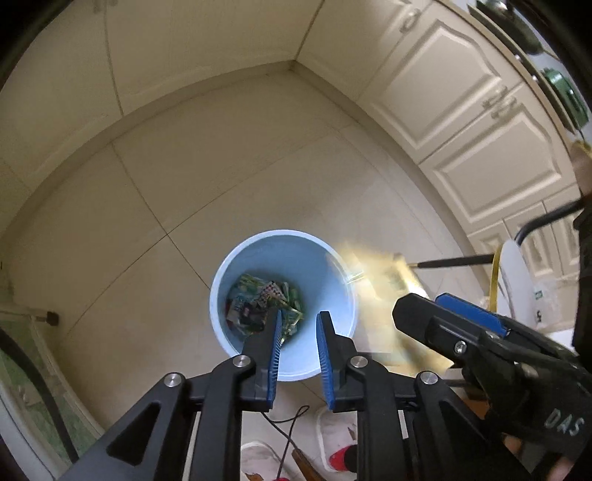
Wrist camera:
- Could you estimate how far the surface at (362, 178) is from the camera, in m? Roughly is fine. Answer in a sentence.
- In camera coordinates, the surface at (362, 178) has a depth of 0.84 meters.
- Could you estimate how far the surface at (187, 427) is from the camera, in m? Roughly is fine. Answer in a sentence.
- In camera coordinates, the surface at (187, 427) has a depth of 0.06 meters.
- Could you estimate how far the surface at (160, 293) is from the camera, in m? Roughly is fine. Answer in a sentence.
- In camera coordinates, the surface at (160, 293) has a depth of 0.52 meters.
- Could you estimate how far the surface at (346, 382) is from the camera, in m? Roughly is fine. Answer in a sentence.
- In camera coordinates, the surface at (346, 382) has a depth of 0.07 meters.
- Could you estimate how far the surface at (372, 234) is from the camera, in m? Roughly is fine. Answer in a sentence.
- In camera coordinates, the surface at (372, 234) has a depth of 0.78 meters.
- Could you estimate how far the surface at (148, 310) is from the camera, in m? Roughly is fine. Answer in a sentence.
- In camera coordinates, the surface at (148, 310) has a depth of 0.50 meters.
